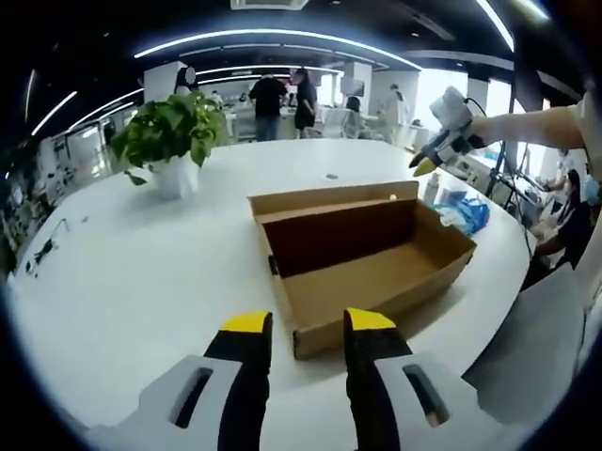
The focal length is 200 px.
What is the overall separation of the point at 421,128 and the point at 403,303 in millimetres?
5044

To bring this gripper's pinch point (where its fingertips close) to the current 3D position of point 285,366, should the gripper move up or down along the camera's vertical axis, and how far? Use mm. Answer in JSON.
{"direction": "down", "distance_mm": 111}

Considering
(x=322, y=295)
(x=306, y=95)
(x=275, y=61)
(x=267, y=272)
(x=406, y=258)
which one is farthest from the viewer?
(x=275, y=61)

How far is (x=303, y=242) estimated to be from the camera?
287mm

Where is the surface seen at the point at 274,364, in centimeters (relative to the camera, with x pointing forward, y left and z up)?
(18.3, 3.9, -15.9)

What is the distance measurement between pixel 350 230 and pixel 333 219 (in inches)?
1.60

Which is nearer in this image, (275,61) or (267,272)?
(267,272)

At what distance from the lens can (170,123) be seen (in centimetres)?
30.3

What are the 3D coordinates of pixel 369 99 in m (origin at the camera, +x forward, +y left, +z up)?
(5.122, -1.901, 3.917)

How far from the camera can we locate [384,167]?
74.8 centimetres

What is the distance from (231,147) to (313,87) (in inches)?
89.94

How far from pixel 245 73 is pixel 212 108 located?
6.106 m

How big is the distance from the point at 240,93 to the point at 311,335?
6.557 m

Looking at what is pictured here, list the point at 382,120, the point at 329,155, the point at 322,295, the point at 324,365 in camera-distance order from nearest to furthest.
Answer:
the point at 324,365 < the point at 322,295 < the point at 329,155 < the point at 382,120

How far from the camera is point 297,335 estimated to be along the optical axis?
0.471 feet

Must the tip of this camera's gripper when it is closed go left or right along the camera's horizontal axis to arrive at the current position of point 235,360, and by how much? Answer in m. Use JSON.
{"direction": "left", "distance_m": 0.027}

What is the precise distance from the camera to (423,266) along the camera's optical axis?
12.31 inches

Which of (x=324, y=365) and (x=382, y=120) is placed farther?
(x=382, y=120)

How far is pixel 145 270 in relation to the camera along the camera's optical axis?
26.7 centimetres

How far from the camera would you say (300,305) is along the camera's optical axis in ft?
0.819

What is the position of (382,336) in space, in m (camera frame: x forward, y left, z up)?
(0.077, -0.034, -0.052)

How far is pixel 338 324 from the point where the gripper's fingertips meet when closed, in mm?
54

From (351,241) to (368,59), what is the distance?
6.445 meters

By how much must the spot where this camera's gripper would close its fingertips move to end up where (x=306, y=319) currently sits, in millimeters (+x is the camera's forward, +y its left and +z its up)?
(107, 0, -71)

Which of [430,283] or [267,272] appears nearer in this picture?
[430,283]

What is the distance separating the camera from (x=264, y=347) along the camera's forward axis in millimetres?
76

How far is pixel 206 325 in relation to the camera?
0.212 metres
